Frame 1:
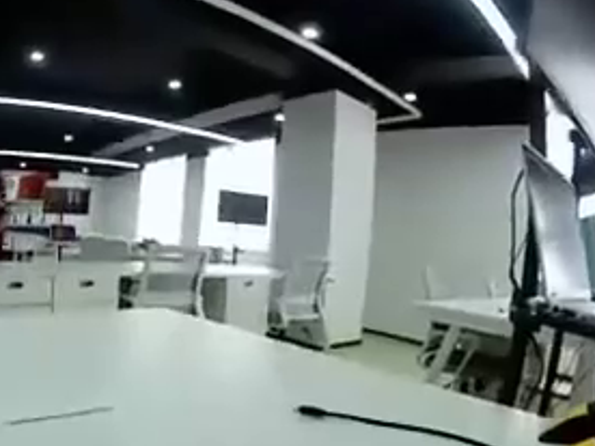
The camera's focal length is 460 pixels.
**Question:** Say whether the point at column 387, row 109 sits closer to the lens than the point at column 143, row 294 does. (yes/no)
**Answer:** No

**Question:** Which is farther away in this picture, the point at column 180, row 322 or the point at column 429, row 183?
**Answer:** The point at column 429, row 183

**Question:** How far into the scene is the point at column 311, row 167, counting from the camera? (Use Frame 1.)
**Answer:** Approx. 4.60 m

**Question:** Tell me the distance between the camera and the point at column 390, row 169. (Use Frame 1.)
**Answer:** Approx. 5.65 m

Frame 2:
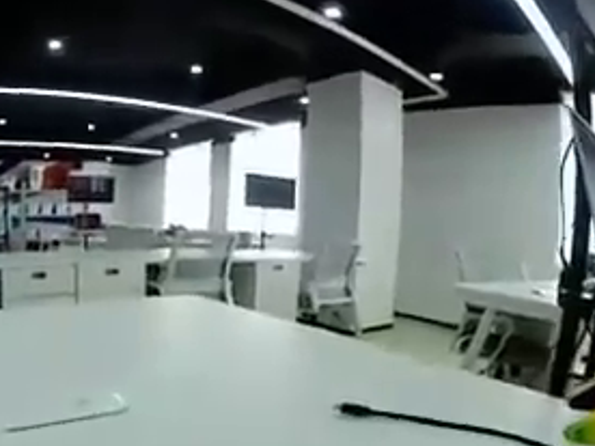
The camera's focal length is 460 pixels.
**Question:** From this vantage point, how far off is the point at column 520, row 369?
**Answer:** Approx. 2.11 m

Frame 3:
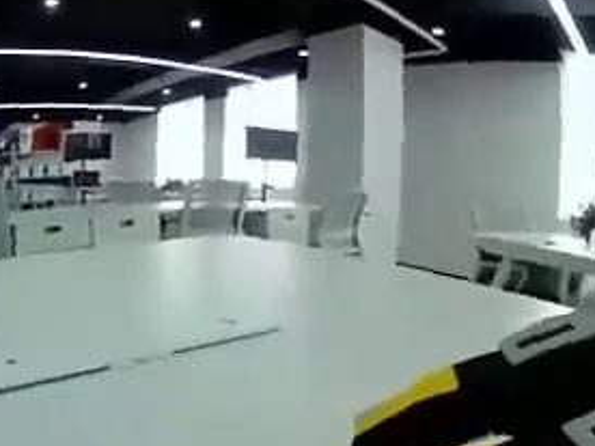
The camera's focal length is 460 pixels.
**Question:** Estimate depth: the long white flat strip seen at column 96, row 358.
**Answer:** Approx. 0.30 m

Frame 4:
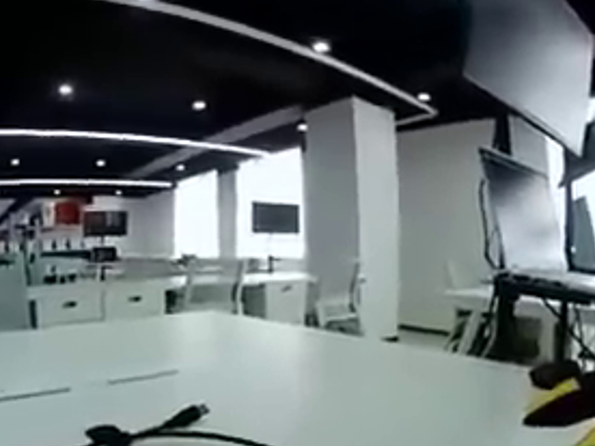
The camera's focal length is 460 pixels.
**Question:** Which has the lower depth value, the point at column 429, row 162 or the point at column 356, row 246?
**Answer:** The point at column 356, row 246

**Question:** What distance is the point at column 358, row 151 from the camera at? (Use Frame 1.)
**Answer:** Approx. 4.72 m

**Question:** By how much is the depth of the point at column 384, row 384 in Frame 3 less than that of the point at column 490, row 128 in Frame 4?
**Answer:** 4.68 m

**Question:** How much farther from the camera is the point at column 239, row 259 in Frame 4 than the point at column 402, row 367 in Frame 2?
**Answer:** 2.51 m

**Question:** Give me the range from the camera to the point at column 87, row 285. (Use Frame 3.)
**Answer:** Approx. 0.54 m

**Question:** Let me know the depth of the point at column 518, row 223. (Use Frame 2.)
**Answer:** Approx. 4.49 m

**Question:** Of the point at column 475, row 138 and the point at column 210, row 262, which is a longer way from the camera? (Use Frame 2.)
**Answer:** The point at column 475, row 138

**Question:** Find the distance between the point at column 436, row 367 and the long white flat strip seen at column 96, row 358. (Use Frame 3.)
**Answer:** Approx. 0.27 m

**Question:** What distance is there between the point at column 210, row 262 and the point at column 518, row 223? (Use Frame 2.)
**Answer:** Approx. 3.40 m

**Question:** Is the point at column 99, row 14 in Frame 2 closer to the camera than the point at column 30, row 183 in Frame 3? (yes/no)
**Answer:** Yes

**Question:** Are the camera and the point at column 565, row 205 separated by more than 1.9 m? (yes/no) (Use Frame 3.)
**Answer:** Yes

